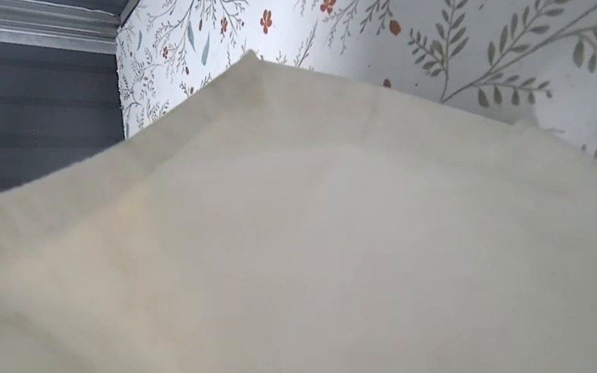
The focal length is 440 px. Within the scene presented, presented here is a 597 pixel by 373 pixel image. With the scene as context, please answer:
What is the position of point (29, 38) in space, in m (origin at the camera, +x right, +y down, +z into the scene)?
(-0.421, -0.213, 0.660)

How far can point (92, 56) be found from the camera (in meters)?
0.728

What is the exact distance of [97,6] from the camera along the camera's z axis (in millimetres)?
689

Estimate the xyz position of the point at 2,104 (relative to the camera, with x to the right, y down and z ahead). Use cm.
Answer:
(-45.3, -11.5, 63.2)

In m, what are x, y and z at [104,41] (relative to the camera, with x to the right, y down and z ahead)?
(-0.328, -0.224, 0.725)

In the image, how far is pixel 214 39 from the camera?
1.489 ft

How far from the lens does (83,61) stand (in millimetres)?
717

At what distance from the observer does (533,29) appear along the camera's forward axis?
0.739 feet

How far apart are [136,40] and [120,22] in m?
0.127

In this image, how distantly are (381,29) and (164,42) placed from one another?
34.8 centimetres

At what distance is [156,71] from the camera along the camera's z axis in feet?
1.887

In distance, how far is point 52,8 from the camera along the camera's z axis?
0.663 meters

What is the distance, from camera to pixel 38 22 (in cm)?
65.6

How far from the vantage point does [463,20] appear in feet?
0.825
